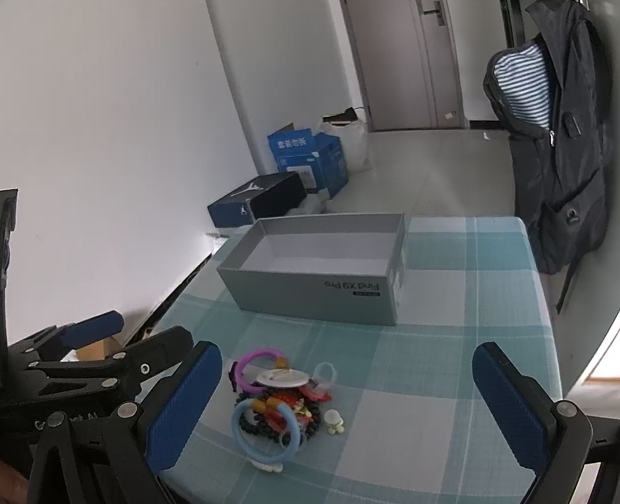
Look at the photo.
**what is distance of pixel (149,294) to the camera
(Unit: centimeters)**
100.5 cm.

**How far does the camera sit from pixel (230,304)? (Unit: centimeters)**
35.4 cm.

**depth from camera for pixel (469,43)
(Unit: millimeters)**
1591 mm.

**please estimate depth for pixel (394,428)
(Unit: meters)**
0.184 m.

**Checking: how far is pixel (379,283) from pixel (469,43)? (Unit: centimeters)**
232.9 cm.

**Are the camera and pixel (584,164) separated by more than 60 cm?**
No.

